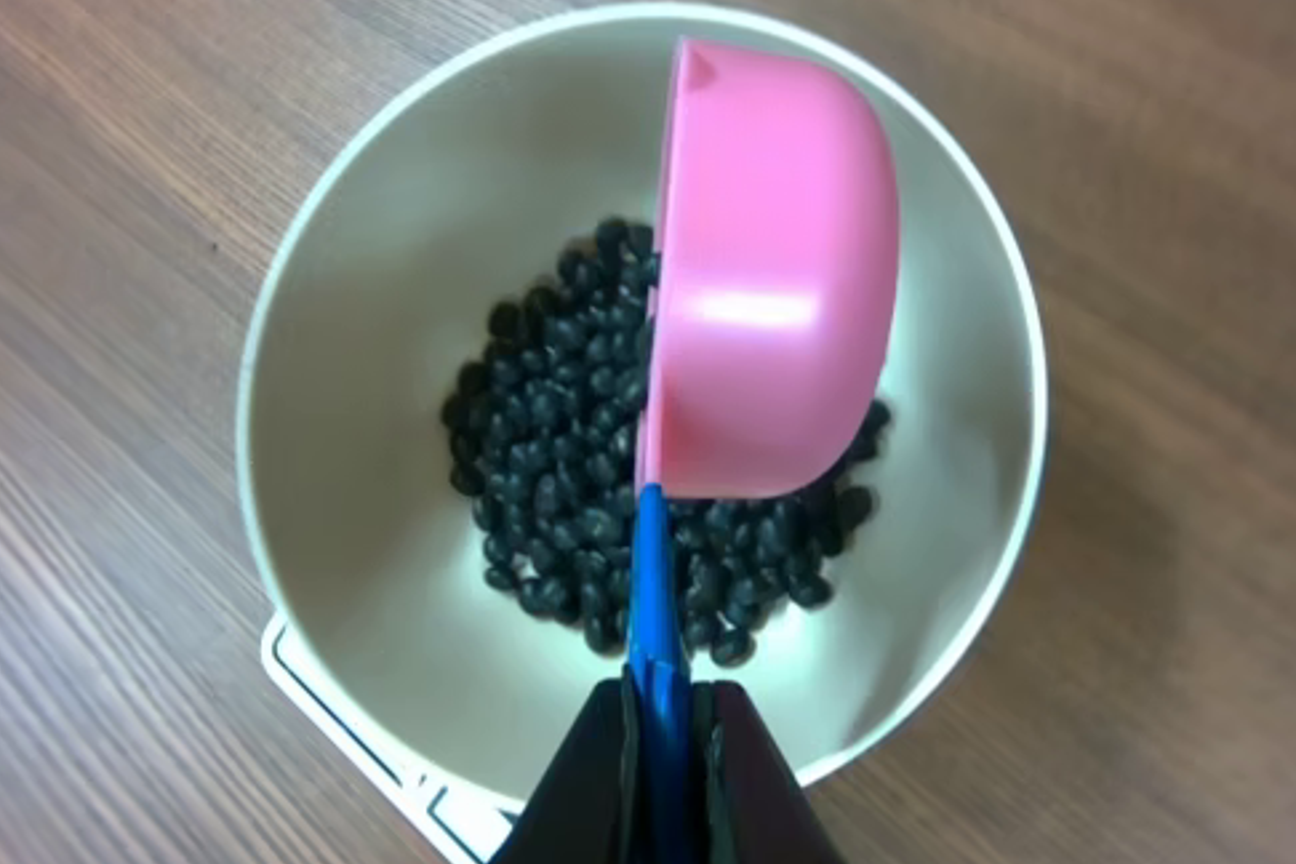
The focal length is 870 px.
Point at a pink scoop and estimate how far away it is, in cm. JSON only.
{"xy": [780, 225], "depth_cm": 11.1}
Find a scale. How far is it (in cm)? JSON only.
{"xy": [454, 817], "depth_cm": 25.4}
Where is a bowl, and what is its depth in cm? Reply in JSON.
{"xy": [508, 153], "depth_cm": 21.9}
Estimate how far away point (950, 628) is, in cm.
15.8
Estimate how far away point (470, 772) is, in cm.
17.0
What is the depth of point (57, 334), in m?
0.337
